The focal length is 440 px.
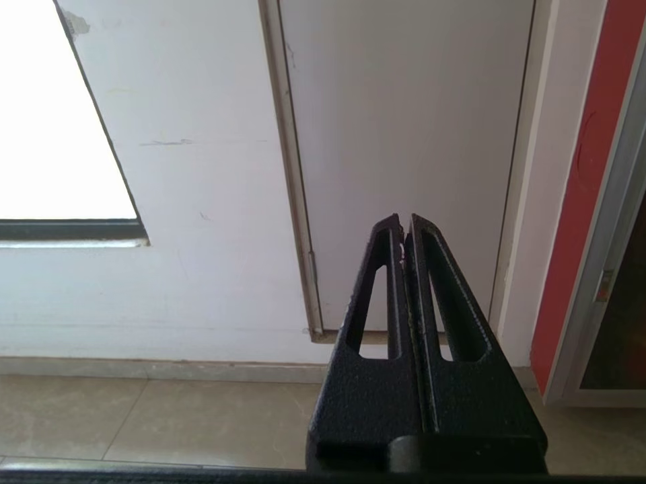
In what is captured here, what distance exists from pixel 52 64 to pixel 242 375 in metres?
1.04

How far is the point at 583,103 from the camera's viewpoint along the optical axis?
0.87 m

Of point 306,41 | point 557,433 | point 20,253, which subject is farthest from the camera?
point 20,253

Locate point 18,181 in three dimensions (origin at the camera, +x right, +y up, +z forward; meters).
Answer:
(-0.871, 0.173, 1.350)

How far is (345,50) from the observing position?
3.073 feet

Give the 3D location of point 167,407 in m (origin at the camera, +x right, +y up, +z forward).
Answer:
(-0.507, -0.545, 1.489)

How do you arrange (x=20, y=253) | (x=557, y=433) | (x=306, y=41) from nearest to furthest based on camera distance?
1. (x=306, y=41)
2. (x=557, y=433)
3. (x=20, y=253)

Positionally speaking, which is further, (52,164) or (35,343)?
(35,343)

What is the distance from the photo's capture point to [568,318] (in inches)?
37.49

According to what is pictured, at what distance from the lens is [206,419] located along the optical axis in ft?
4.68

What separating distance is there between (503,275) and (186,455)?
41.89 inches

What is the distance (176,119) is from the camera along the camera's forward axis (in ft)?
3.48

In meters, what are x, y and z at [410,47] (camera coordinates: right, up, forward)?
(0.185, 0.408, 0.909)

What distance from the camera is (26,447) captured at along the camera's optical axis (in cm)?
149.0

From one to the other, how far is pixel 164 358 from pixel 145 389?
126mm

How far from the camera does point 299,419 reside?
137.1 cm

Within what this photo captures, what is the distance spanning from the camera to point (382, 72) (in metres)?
0.95

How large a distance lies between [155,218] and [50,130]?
1.160ft

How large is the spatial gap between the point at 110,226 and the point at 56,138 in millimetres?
271

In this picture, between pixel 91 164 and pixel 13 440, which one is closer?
pixel 91 164

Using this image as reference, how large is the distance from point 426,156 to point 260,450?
966 millimetres

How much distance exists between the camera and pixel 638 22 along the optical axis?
653 millimetres
